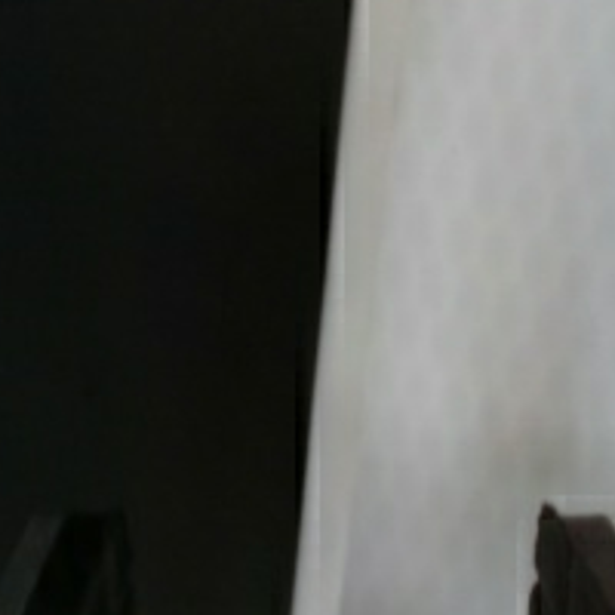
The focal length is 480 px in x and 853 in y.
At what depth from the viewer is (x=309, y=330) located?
9.8 centimetres

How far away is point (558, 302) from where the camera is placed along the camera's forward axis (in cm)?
9.0

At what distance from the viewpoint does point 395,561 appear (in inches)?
4.03

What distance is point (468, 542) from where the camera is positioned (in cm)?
10.0

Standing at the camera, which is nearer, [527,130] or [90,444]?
[527,130]

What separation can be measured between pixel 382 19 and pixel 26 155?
72 millimetres

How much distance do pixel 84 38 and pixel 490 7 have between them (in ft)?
0.245

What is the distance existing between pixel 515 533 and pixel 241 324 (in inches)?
2.35

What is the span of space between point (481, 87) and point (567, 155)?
0.016 metres

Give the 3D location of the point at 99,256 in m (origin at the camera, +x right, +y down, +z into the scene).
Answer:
(-0.043, -0.006, 0.100)

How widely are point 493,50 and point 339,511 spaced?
0.181 feet

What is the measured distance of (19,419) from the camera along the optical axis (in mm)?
109

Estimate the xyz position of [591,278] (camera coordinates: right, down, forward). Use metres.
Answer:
(0.051, -0.003, 0.089)

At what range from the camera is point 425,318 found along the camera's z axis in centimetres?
9.3

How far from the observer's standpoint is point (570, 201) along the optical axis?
87 millimetres

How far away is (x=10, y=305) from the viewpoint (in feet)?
0.341

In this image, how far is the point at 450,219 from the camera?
3.53 inches

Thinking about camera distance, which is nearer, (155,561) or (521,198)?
(521,198)

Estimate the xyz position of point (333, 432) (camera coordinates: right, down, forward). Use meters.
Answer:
(0.005, 0.014, 0.094)

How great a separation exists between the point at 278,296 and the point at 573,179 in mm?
55
